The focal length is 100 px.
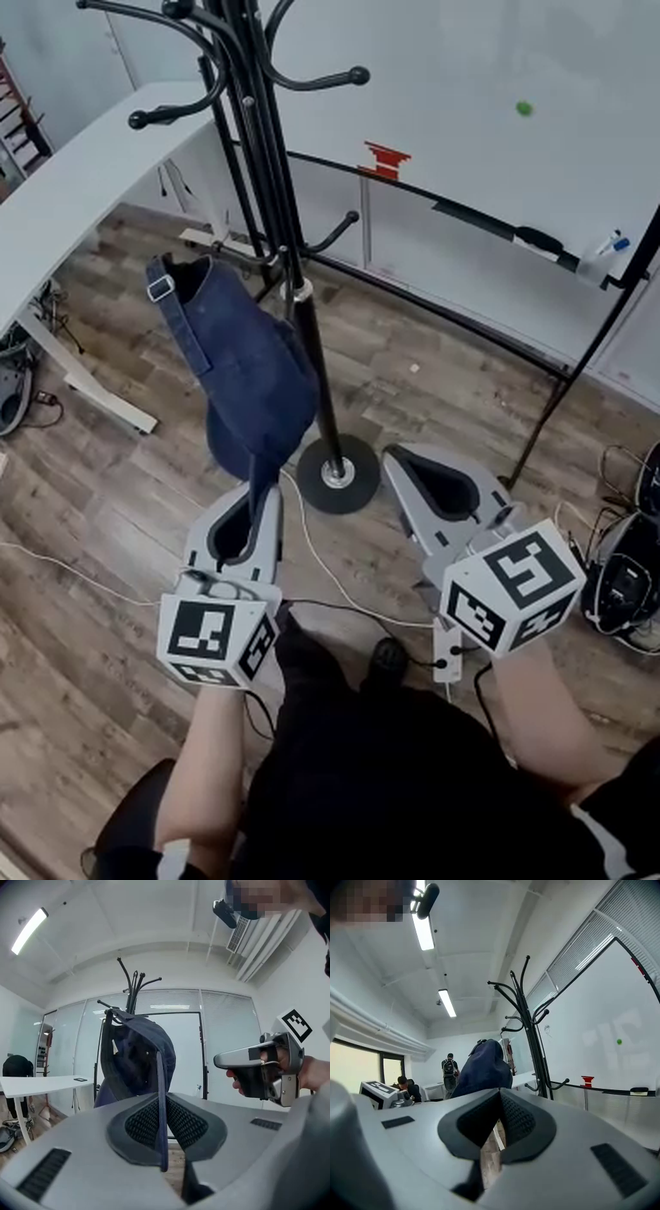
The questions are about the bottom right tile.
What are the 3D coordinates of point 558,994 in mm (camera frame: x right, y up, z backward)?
(585, 460, -726)

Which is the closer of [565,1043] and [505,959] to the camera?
[565,1043]

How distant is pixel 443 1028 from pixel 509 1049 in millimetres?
2843

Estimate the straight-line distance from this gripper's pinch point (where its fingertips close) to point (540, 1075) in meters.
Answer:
0.372

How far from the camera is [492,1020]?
3928 mm

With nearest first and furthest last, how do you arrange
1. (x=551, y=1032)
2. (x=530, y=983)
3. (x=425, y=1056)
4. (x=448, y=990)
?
(x=551, y=1032), (x=530, y=983), (x=448, y=990), (x=425, y=1056)

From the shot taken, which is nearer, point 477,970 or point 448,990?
point 477,970

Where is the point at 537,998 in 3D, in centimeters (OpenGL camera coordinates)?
(74.7, 83.7, -153.9)

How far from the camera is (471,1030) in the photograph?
3.839 metres

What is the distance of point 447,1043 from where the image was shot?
370.1 centimetres

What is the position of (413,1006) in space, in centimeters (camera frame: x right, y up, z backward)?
(-276.0, 126.0, -263.4)

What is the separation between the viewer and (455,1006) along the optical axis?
130.16 inches

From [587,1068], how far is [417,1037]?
4368mm

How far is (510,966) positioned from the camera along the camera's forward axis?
2132mm

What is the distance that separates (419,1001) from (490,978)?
7.700ft

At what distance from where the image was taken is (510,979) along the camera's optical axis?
224.4 centimetres

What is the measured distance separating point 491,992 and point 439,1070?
135.17 inches

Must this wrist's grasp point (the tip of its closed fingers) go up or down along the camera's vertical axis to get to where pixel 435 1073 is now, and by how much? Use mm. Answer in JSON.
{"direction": "down", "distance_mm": 1073}

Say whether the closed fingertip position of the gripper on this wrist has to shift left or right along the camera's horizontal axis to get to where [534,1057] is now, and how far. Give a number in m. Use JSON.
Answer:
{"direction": "right", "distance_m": 0.178}

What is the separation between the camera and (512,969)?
6.811 feet

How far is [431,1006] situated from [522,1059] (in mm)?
3341

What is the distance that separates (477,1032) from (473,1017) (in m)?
0.713

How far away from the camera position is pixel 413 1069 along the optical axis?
2.781 m

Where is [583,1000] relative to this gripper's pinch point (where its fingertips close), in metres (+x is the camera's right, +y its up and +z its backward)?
(0.638, 0.375, -0.398)

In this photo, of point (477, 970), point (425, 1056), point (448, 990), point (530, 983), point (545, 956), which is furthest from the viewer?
point (425, 1056)

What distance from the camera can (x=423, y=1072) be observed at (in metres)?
3.373

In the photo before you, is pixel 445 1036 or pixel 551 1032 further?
pixel 445 1036
